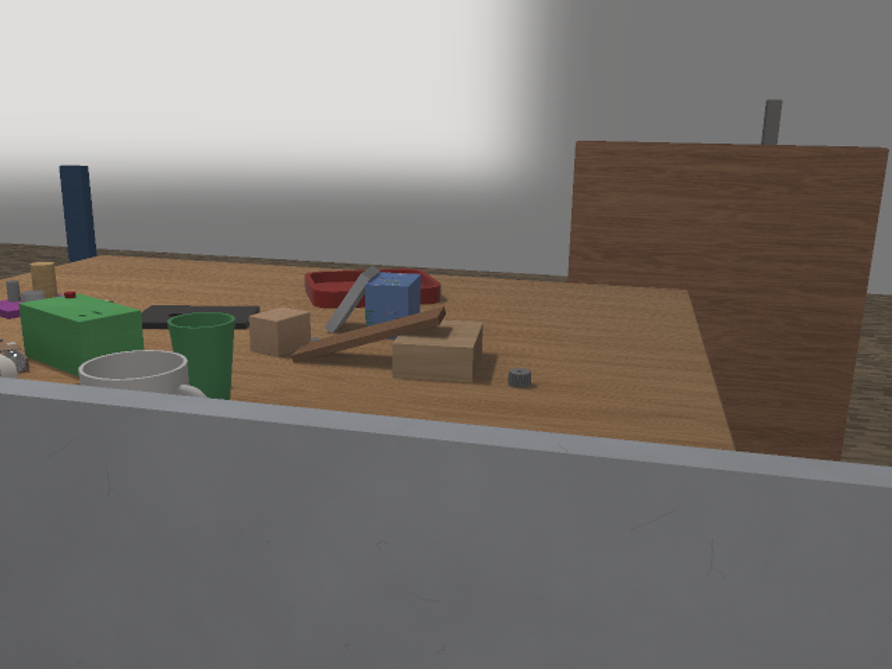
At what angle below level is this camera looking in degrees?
15°
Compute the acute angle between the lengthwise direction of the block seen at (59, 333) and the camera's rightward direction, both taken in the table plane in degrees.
38°
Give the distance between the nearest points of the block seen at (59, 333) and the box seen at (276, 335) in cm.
13.0 centimeters
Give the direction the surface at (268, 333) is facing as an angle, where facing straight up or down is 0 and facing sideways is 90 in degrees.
90°
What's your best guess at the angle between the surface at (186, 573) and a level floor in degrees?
90°
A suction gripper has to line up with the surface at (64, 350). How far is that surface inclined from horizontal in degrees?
90°
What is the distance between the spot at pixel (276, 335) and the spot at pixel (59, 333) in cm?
25.1 centimeters
